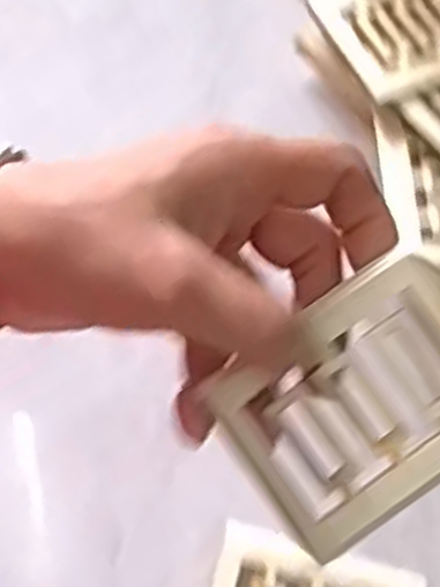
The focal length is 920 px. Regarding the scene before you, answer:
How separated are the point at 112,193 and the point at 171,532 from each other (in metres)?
0.171

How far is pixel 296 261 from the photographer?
294 mm

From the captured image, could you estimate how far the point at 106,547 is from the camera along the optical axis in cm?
36.7

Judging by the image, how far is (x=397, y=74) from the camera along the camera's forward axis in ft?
1.308

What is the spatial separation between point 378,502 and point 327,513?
0.016 m

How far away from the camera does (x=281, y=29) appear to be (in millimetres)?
433

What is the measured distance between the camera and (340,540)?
0.280m

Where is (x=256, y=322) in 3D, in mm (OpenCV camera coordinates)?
(10, 8, 254)

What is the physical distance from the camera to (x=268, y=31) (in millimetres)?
433

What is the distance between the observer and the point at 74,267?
24.5 centimetres

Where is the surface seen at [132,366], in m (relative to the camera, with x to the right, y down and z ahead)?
(-0.037, 0.030, 0.380)

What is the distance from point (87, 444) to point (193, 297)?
0.149m

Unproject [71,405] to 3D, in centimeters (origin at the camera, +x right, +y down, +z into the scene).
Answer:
(-6.2, 4.6, 37.7)

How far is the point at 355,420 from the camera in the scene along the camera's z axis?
0.933 ft

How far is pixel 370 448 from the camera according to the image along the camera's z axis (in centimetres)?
28.3
